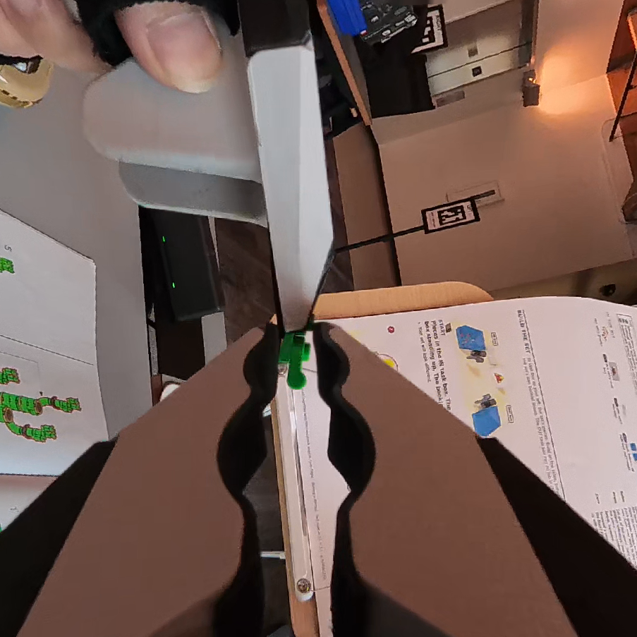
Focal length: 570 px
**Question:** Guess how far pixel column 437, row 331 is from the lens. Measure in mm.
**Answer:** 551

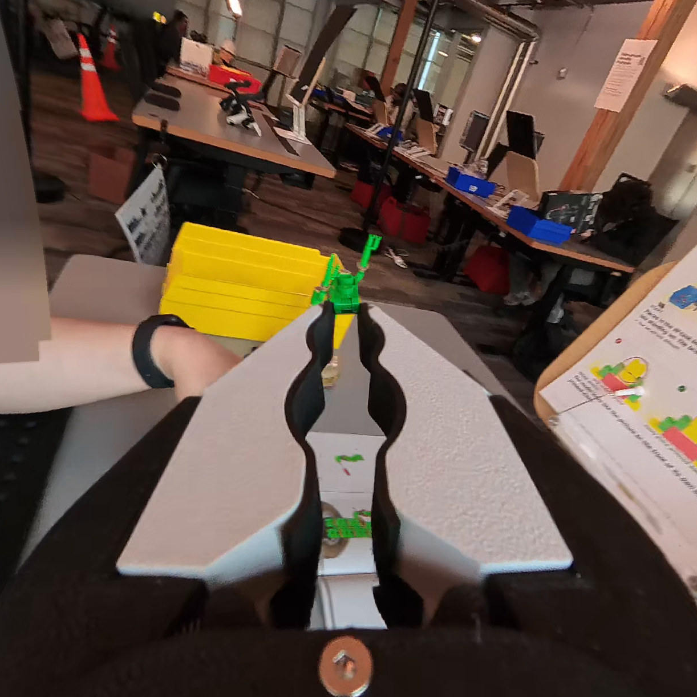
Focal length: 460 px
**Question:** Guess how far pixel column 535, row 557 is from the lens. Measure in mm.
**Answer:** 65

